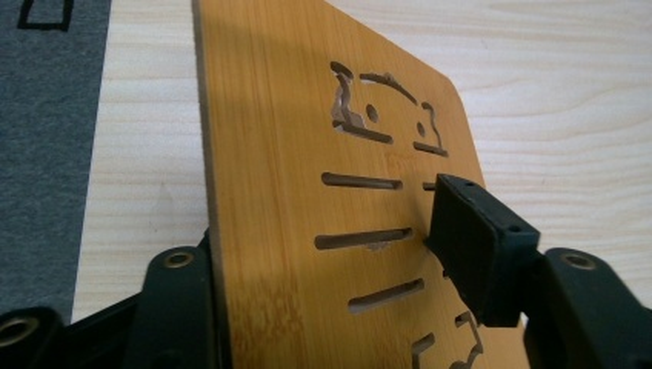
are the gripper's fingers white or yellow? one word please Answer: black
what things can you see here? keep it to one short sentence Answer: a wooden board with cut-outs, a black gripper, a pale wood-grain surface and a dark grey mat-like area.
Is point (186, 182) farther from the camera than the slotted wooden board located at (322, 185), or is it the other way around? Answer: point (186, 182)
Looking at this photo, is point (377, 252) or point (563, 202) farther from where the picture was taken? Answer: point (563, 202)
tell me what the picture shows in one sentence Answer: a black gripper is at a tan wooden board with slots and a cut-out design, above a light wood-grain surface with a dark grey area on the left.
